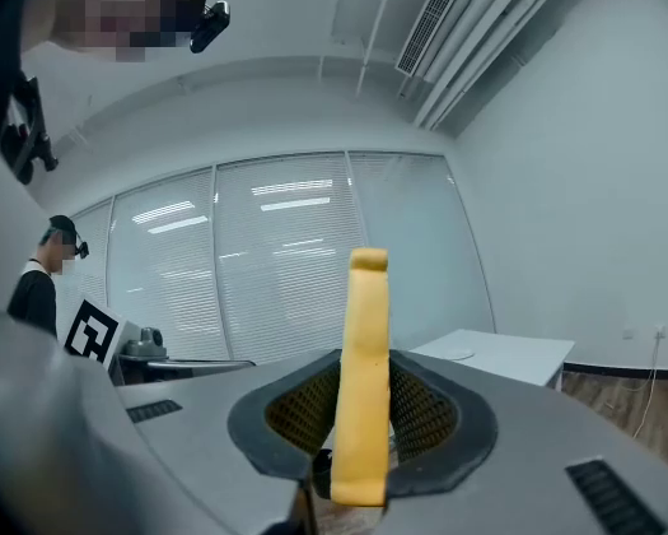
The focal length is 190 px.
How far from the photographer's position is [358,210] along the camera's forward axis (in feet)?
4.608

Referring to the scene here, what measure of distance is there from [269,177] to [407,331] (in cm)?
156.1

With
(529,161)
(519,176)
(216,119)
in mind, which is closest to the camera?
(529,161)

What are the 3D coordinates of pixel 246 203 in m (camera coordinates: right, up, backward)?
(-0.651, 0.461, -1.334)

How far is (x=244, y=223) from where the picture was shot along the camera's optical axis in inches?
51.60

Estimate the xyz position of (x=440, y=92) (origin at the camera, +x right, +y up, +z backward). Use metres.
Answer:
(0.871, 1.531, -1.135)

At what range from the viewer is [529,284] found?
3.491ft

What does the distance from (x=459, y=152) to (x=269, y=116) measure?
194.5cm

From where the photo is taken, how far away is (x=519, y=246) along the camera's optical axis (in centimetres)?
112.7

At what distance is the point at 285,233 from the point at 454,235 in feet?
4.582

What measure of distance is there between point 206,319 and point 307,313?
2.242ft

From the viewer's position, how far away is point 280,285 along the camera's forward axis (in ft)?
4.179

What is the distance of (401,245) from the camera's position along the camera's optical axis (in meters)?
1.404

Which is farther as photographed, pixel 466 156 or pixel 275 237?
pixel 466 156

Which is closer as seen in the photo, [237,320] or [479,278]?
[237,320]

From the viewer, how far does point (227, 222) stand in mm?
1300

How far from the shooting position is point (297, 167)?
4.633 ft

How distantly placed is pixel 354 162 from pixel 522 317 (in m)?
1.973

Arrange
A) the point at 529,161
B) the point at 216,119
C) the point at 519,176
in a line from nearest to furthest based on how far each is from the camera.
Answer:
1. the point at 529,161
2. the point at 519,176
3. the point at 216,119

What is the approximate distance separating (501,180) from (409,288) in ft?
4.183

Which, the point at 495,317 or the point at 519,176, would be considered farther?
the point at 495,317

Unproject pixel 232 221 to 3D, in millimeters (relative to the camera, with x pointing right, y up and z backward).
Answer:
(-735, 324, -1305)

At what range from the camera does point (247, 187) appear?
4.435ft
